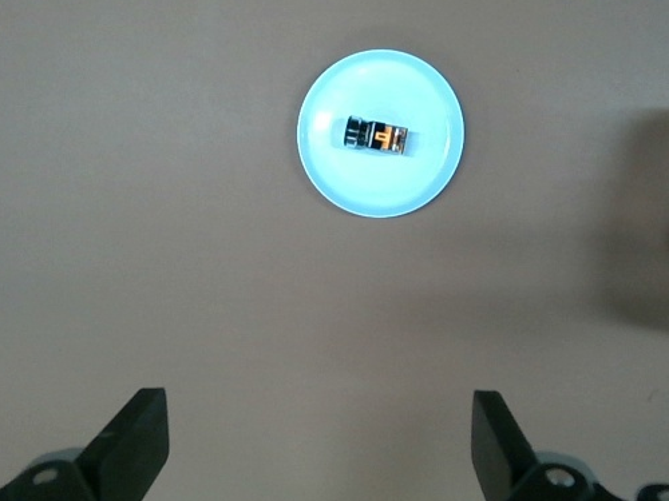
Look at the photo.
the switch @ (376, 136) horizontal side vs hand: right
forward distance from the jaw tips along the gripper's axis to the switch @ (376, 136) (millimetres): 408
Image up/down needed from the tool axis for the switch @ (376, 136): up
